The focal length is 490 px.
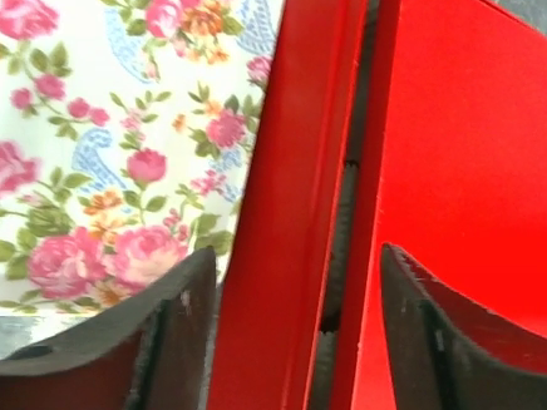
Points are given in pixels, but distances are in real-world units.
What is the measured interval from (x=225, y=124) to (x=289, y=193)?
0.042m

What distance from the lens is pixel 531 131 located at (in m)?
0.239

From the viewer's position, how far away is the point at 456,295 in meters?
0.102

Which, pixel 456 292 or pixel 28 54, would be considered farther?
pixel 28 54

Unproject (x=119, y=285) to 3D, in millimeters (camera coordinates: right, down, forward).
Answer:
(-60, 32, 198)

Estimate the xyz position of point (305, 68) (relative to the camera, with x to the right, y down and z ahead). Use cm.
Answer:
(1.3, -5.6, 20.1)

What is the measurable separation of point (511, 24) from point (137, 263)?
19.7 centimetres

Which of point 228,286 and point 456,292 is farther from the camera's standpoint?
point 228,286

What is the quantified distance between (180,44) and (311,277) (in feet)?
0.351

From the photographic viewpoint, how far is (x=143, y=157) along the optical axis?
0.647ft

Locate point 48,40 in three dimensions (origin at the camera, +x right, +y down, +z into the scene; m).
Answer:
(-0.077, -0.057, 0.172)

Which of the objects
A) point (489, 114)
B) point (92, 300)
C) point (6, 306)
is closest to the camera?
point (6, 306)

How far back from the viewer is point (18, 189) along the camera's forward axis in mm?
173

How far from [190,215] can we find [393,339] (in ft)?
0.380

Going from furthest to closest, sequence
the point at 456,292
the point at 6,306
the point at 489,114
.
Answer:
the point at 489,114 → the point at 6,306 → the point at 456,292

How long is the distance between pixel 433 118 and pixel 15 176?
0.513 feet

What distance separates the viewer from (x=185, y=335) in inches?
4.09

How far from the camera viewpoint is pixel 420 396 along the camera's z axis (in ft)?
0.307

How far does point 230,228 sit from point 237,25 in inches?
3.48

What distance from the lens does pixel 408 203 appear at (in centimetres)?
19.3

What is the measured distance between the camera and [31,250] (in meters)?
0.179

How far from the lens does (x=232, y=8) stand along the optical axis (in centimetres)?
21.1

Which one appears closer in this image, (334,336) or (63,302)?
(63,302)
